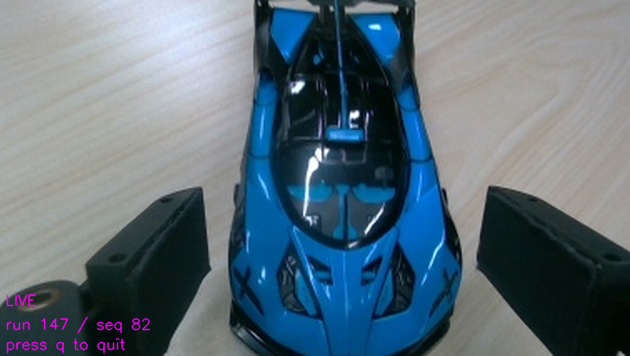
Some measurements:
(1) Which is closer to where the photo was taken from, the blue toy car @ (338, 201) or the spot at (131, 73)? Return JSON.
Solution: {"result": "blue toy car @ (338, 201)"}
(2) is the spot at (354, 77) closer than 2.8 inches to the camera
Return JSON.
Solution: {"result": false}
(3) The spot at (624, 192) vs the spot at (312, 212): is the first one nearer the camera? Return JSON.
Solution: {"result": false}
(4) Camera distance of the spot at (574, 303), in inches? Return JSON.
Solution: {"result_in": 2.6}
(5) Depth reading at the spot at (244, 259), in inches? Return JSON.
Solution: {"result_in": 4.0}
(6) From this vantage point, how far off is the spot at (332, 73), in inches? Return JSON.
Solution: {"result_in": 5.1}
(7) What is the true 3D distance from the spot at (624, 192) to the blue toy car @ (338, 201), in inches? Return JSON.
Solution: {"result_in": 5.0}
